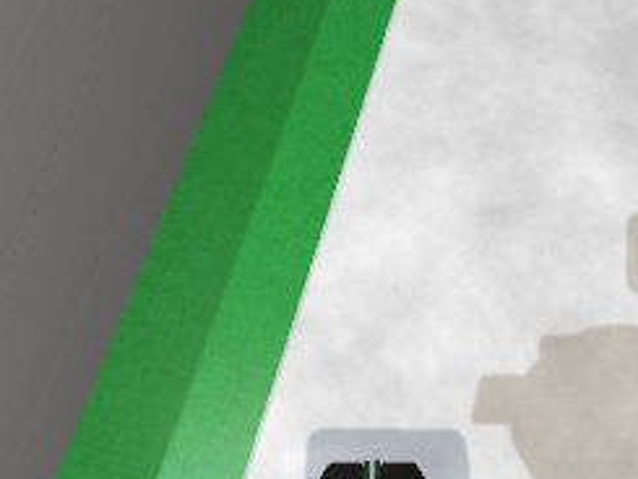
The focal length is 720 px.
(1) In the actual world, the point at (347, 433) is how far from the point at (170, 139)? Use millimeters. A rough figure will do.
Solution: The point at (347, 433) and the point at (170, 139) sit about 823 millimeters from each other.
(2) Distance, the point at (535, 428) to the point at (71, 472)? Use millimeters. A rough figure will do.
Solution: Straight-line distance, the point at (535, 428) to the point at (71, 472): 877 millimeters.
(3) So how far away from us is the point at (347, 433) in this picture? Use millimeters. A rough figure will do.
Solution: The camera's distance to the point at (347, 433) comes out to 353 millimeters.
